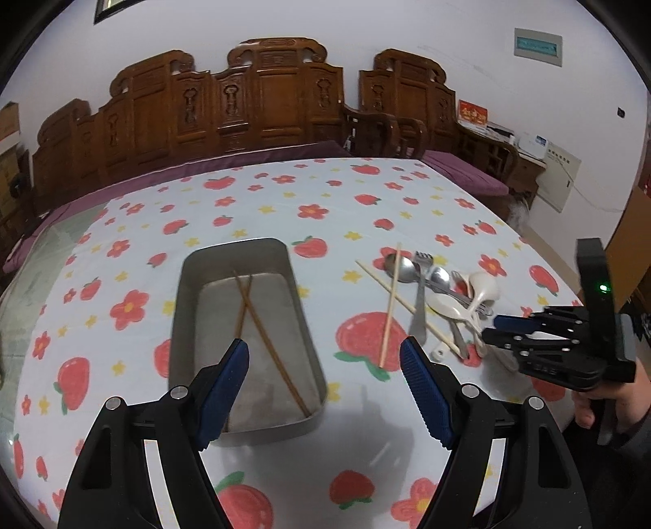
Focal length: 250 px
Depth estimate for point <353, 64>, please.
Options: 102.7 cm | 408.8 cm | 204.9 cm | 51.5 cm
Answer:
102.7 cm
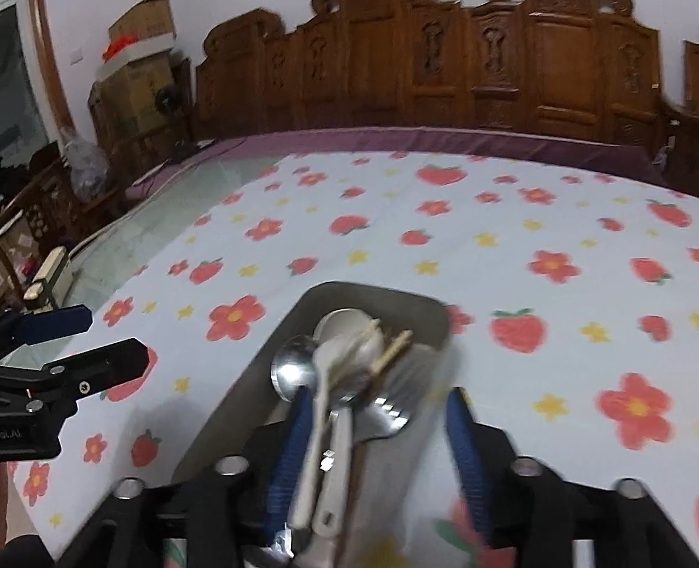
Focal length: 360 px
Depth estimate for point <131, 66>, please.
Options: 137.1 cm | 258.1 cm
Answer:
137.1 cm
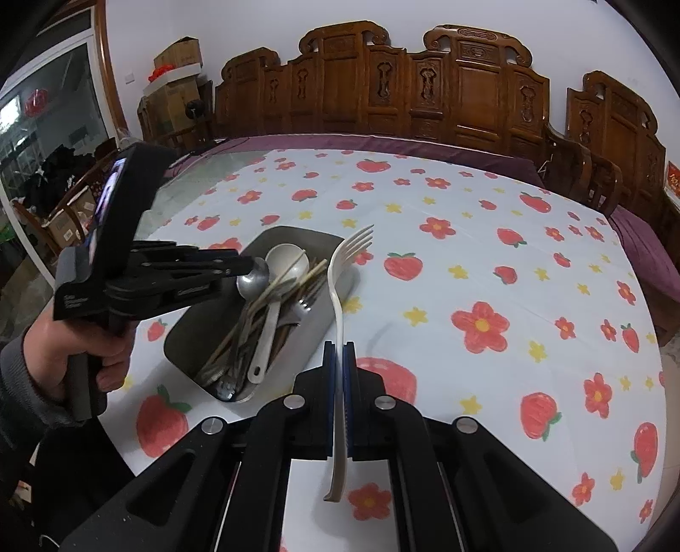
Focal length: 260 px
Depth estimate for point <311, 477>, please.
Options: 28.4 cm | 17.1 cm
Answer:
17.1 cm
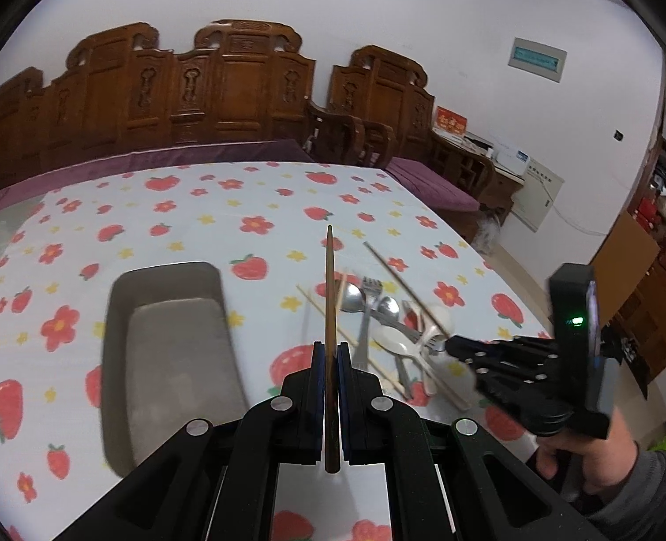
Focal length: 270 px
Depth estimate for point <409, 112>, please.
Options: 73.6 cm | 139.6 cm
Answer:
139.6 cm
